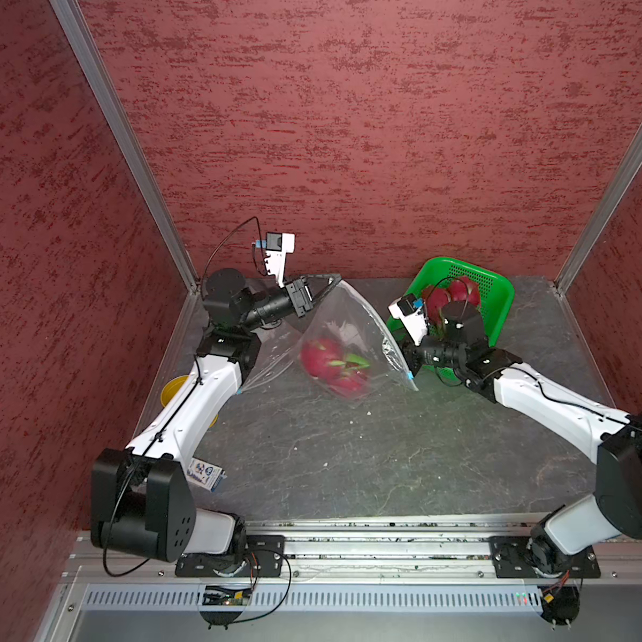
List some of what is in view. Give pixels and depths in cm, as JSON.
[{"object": "aluminium rail frame", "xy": [439, 563], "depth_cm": 75.4}]
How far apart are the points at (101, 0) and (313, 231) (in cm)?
62.5
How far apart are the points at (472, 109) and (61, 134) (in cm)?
82.4
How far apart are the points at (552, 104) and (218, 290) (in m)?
0.813
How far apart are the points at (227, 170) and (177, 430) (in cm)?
72.4
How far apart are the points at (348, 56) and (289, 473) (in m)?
0.882
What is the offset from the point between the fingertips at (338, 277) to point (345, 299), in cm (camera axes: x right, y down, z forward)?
1.2, 3.8, 2.3
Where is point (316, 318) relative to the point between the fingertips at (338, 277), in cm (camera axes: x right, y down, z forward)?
-4.9, 7.4, 7.3
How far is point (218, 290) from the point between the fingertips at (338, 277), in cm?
21.4
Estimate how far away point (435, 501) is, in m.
0.827
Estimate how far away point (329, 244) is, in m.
1.152
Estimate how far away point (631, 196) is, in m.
0.966
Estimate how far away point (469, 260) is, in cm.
119.2
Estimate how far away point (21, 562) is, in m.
0.650
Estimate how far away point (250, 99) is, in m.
0.840
